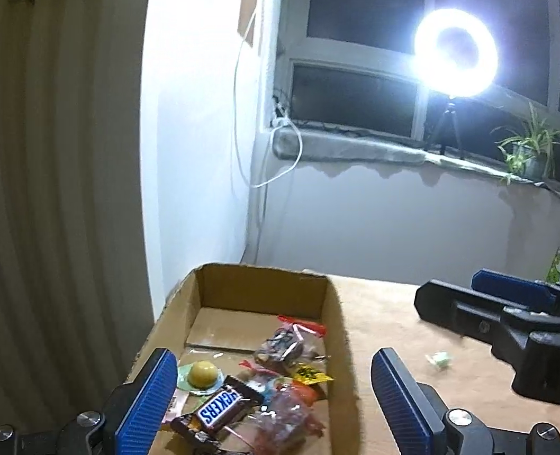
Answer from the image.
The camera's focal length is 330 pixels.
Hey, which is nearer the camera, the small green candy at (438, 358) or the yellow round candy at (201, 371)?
yellow round candy
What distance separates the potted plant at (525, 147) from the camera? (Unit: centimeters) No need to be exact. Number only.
78
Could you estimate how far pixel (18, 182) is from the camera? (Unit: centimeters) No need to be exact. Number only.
22
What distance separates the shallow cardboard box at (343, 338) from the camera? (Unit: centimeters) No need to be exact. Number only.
29
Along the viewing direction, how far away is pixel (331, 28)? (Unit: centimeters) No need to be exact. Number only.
141
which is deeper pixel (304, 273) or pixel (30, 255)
pixel (304, 273)
